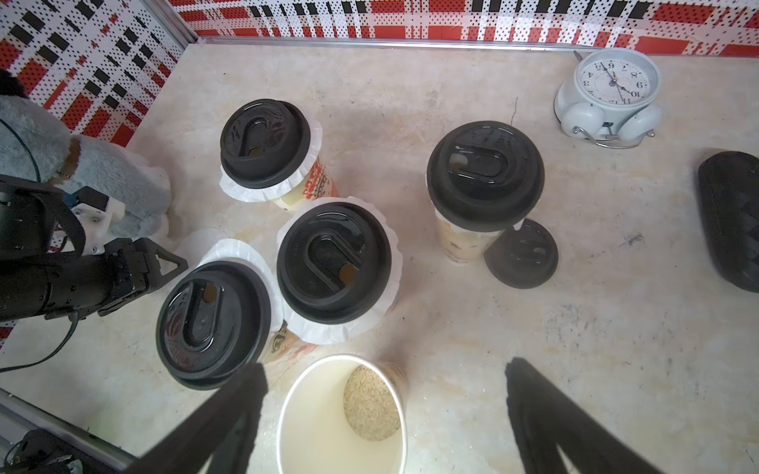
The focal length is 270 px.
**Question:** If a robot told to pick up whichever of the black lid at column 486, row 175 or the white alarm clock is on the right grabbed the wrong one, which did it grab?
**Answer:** the black lid

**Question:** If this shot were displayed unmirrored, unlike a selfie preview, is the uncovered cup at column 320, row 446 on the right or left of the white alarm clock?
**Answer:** left

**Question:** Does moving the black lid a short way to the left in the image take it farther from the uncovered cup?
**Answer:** no

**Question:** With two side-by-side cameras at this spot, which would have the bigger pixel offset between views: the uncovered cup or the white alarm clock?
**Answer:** the uncovered cup

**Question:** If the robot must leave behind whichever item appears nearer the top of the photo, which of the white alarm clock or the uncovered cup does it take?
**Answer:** the uncovered cup

